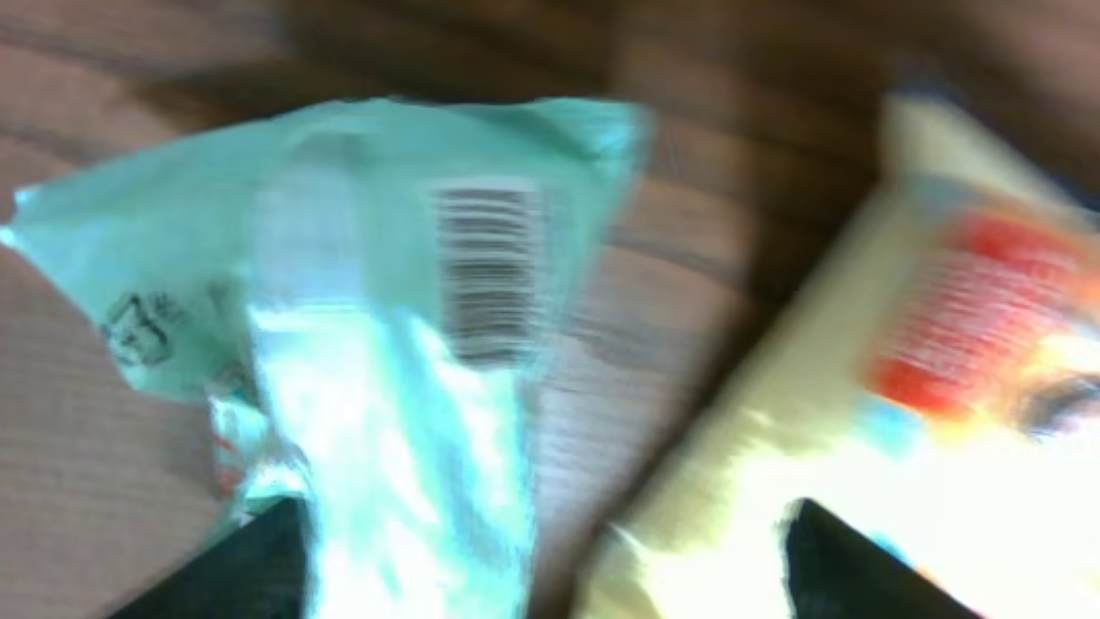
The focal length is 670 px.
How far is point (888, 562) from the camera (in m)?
0.076
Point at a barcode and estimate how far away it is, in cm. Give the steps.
Position in the image: (490, 215)
Edge pixels: (490, 186), (490, 368)
Apparent size = 368 - 186 = 182 px
Real size ≈ 2.3 cm
Depth = focal length * real size / apparent size = 670 * 2.3 / 182 = 8.5 cm
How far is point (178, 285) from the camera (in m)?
0.078
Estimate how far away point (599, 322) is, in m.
0.125
